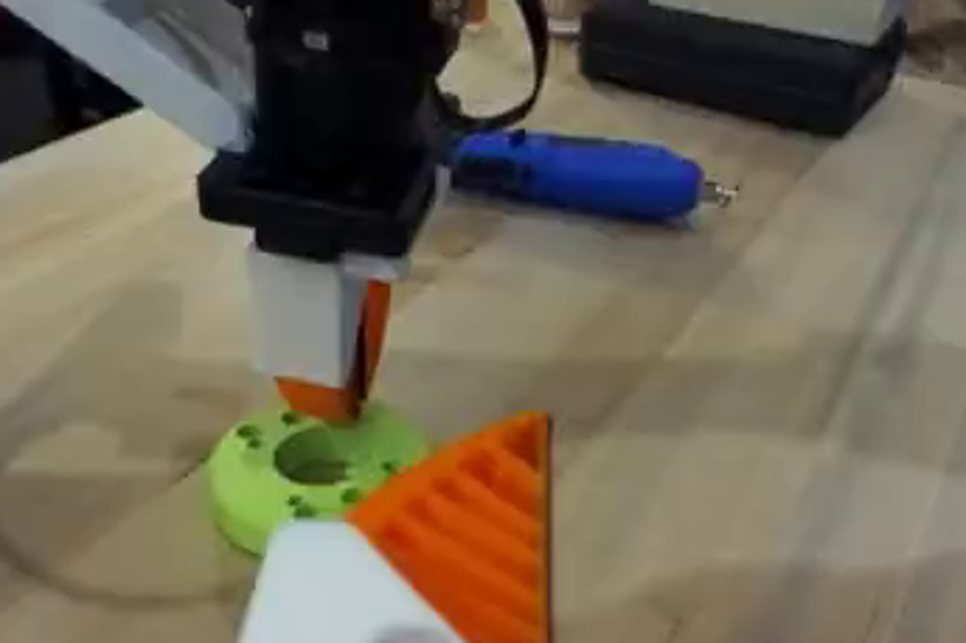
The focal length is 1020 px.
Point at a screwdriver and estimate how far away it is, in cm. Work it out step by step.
Position in the image: (568, 172)
Edges: (588, 211), (597, 138)
Size in the image = √((597 - 588)² + (211 - 138)²) = 74 px
Physical size ≈ 4.4 cm
Depth = focal length × physical size / size in the image = 1020 × 4.4 / 74 = 60.6 cm
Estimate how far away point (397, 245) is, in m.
0.323
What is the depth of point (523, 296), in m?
0.561
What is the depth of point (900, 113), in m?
0.835
